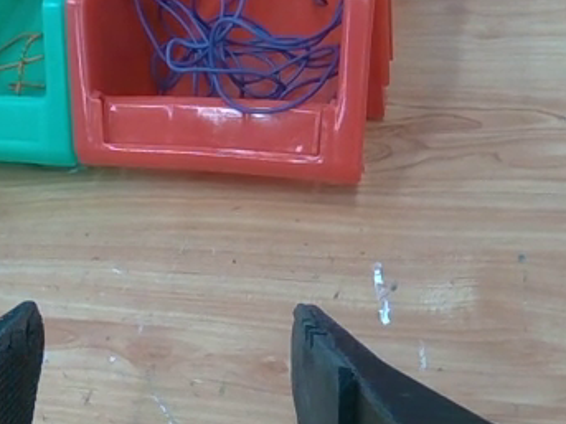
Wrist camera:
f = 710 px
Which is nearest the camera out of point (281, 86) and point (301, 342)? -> Point (301, 342).
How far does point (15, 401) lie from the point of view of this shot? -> About 4.7 inches.
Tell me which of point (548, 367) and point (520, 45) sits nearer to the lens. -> Point (548, 367).
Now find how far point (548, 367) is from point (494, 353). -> About 0.7 inches.
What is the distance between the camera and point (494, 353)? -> About 9.7 inches.
